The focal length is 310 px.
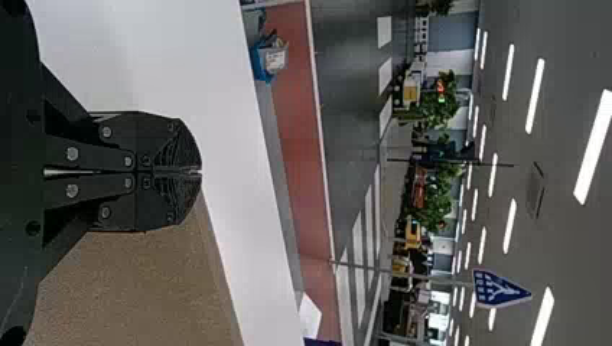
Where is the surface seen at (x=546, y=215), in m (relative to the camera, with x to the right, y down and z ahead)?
(3.557, 0.652, 4.583)

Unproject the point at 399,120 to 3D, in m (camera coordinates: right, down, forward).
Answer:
(2.556, -1.413, 8.600)

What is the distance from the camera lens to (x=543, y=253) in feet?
15.163

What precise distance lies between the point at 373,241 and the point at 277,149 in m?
4.714

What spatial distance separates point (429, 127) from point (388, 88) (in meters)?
1.892

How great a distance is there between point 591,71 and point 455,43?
11.148m

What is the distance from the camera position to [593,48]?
3526 millimetres

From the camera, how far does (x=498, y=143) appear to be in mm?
7965

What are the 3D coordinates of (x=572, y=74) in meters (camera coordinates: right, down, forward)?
(3.453, -1.266, 4.014)

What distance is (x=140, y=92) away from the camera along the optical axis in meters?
0.300

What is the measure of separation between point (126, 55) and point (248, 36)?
175.7 centimetres

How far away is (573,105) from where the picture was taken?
3.929 metres

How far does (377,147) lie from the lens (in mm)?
6586

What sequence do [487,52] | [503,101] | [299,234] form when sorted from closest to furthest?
1. [299,234]
2. [503,101]
3. [487,52]

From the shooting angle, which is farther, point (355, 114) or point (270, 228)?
point (355, 114)

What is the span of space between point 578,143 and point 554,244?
142.3cm

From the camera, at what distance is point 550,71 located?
187.81 inches

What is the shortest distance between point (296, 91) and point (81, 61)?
2536 millimetres

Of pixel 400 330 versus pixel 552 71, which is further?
pixel 400 330

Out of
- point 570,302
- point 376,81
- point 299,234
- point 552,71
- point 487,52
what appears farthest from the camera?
point 487,52

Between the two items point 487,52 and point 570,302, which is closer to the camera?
point 570,302

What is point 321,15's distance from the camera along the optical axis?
3.151 meters

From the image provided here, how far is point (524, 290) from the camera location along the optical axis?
298.0cm
